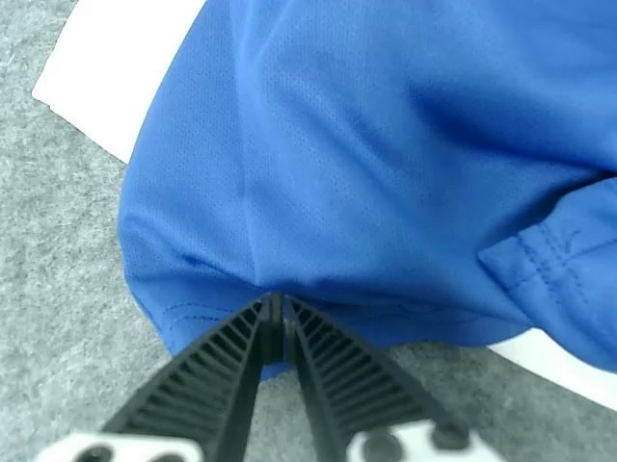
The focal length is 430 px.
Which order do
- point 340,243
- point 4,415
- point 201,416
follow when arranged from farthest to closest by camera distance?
point 4,415, point 340,243, point 201,416

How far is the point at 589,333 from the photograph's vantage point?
0.375 feet

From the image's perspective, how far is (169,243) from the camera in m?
0.139

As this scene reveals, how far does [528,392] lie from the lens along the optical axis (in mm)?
145

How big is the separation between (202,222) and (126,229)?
2.6cm

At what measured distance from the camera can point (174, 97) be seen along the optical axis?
14.3 centimetres

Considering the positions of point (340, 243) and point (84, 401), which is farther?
point (84, 401)

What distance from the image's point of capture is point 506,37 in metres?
0.121

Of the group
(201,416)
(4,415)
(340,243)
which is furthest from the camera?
(4,415)

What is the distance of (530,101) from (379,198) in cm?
5.0

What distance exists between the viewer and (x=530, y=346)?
148 millimetres

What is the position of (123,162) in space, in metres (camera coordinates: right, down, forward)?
(-0.074, -0.028, 0.176)

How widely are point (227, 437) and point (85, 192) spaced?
0.130 m

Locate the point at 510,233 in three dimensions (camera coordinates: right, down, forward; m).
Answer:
(0.057, 0.000, 0.122)

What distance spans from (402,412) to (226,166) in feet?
0.295

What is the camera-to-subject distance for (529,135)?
0.125m

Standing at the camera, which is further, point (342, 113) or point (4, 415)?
point (4, 415)

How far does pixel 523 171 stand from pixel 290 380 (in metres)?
0.099

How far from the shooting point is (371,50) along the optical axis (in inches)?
4.77

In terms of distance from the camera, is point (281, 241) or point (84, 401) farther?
point (84, 401)

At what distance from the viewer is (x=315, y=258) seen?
4.91 inches

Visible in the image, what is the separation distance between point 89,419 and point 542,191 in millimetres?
161

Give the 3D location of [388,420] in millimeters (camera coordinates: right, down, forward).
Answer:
(15, 34, 80)
